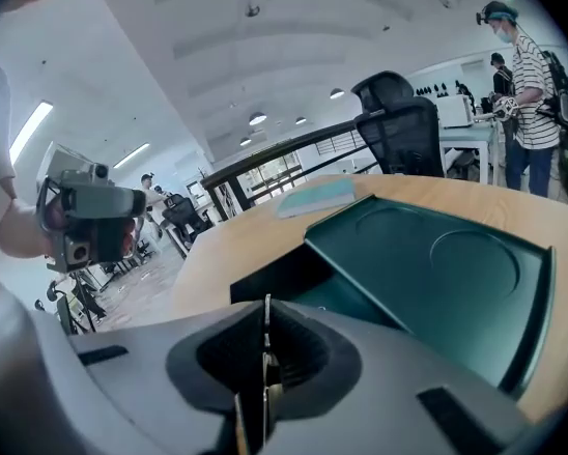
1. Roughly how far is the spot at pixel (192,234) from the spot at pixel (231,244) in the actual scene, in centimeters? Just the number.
207.6
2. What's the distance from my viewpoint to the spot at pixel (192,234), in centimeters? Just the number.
216.1
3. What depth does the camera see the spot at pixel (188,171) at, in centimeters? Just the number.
446.4
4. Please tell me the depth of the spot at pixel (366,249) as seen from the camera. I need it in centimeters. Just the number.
15.7
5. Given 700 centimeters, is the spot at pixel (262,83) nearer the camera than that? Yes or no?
Yes.
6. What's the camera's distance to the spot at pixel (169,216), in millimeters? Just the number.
1946
